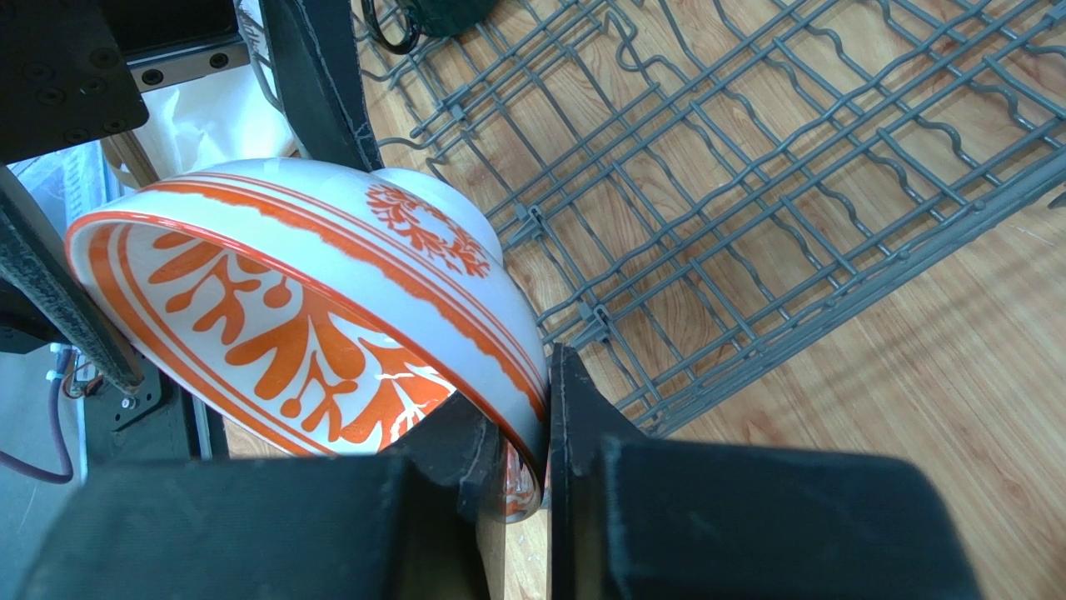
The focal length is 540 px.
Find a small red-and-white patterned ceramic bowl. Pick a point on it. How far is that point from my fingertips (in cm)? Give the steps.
Where the fingertips would meet: at (524, 360), depth ≈ 14.9 cm
Small red-and-white patterned ceramic bowl: at (301, 280), depth ≈ 8.3 cm
Forward = object depth - fingertip depth = 8.3 - 14.9 = -6.6 cm
Right of the fingertips ≈ -3.4 cm
Down from the fingertips ≈ -2.0 cm
Distance = sqrt(forward^2 + right^2 + down^2) = sqrt((-6.6)^2 + (-3.4)^2 + (-2.0)^2) = 7.7 cm
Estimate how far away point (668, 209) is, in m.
0.327
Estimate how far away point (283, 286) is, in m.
0.153
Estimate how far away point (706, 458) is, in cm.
3.4
